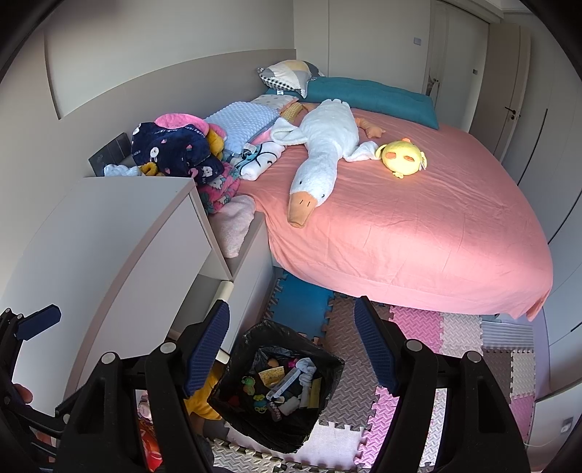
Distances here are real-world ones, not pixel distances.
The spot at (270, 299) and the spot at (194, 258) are 25.3 in apart.
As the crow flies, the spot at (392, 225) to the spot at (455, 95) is 149.7 in.
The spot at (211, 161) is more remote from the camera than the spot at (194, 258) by 7.6 in.
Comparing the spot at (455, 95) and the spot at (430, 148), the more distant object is the spot at (455, 95).
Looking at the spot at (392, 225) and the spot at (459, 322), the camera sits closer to the spot at (392, 225).
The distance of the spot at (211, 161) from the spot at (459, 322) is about 50.4 in.
